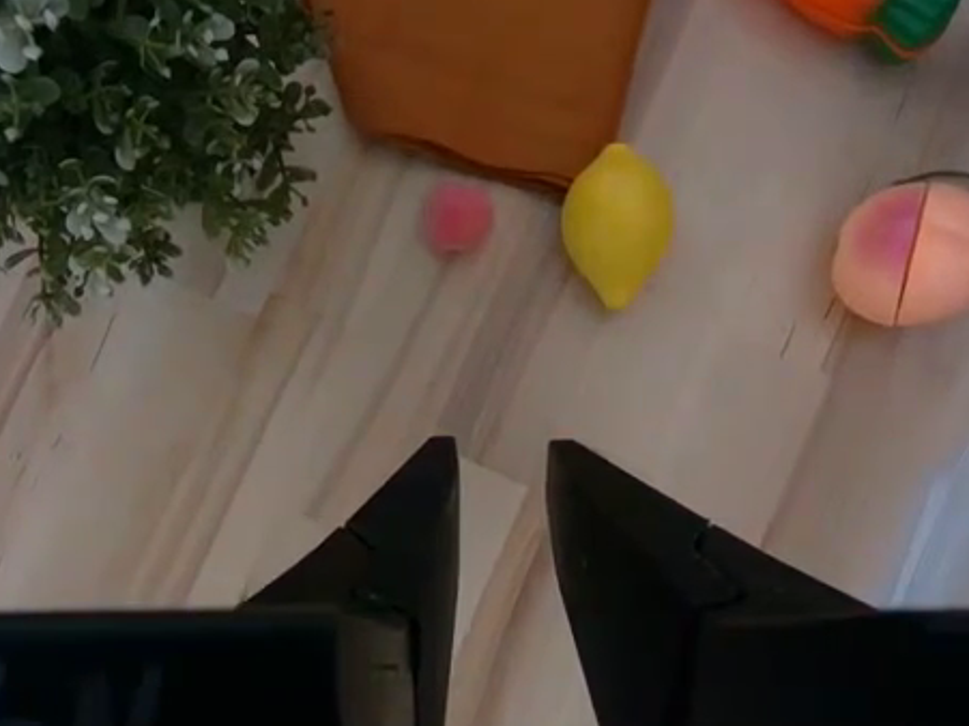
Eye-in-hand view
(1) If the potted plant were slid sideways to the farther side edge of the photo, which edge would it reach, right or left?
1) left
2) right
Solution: 2)
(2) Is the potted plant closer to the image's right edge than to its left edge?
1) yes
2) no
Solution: 2)
